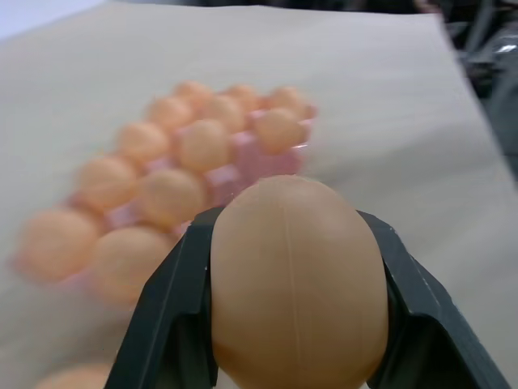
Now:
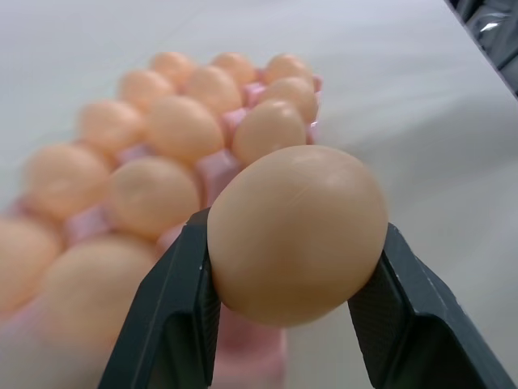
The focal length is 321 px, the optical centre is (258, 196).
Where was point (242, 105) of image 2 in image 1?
[245, 128]
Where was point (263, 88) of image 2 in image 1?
[263, 115]
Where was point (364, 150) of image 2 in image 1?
[352, 167]
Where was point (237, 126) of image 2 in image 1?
[240, 146]
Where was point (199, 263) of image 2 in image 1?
on the gripper
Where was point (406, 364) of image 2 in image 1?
on the gripper
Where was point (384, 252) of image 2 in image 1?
on the gripper
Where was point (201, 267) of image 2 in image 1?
on the gripper
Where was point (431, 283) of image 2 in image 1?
on the gripper
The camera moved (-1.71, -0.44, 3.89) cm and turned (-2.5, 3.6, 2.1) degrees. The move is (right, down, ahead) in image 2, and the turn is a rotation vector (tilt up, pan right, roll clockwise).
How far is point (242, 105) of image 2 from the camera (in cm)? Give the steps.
Match in image 1: (245, 128)
Lens distortion: small
Without the rotation = (245, 128) rotated by (2.5, -3.6, -2.1) degrees = (222, 114)
Disparity in x = 222 − 242 = -20 px
Pixels from centre = 222 − 258 = -36 px
Depth = (focal length × move right − pixels from centre × move ahead) ÷ disparity = (321 × (-1.71) − (-36) × 3.89) ÷ (-20) = (-548.91 − (-140.04)) ÷ (-20) = -408.87 ÷ (-20) = 20.4 cm
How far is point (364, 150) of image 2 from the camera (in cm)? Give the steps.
Match in image 1: (352, 167)
Lens distortion: small
Without the rotation = (352, 167) rotated by (2.5, -3.6, -2.1) degrees = (330, 150)
Disparity in x = 330 − 364 = -34 px
Pixels from centre = 330 − 258 = 72 px
Depth = (focal length × move right − pixels from centre × move ahead) ÷ disparity = (321 × (-1.71) − 72 × 3.89) ÷ (-34) = (-548.91 − 280.08) ÷ (-34) = -828.99 ÷ (-34) = 24.4 cm
